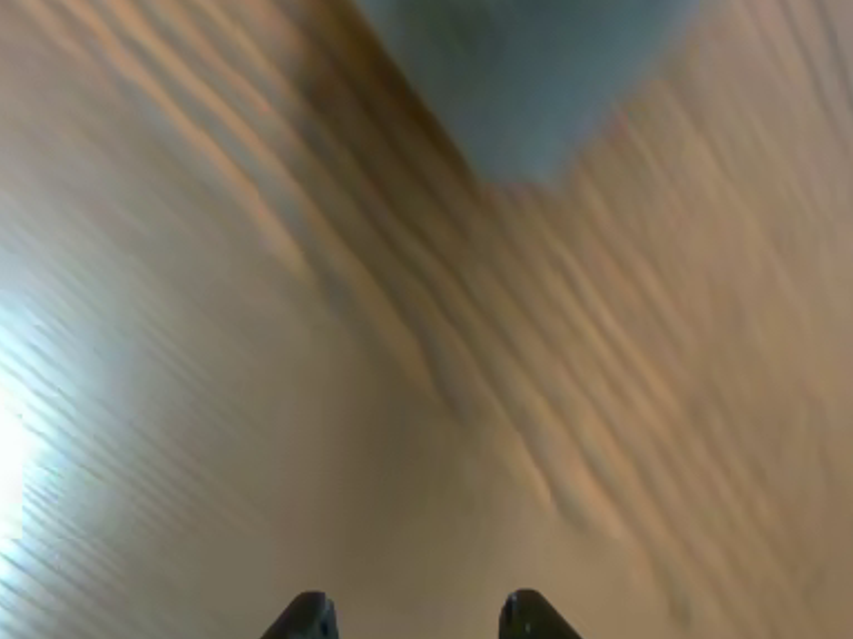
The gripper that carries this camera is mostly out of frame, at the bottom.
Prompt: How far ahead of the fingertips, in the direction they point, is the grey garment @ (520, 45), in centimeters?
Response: Approximately 19.4 centimeters.

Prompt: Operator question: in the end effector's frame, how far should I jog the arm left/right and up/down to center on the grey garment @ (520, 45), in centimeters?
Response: Right 3.4 centimeters, then up 6.4 centimeters.

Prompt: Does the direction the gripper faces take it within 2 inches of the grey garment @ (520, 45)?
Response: no

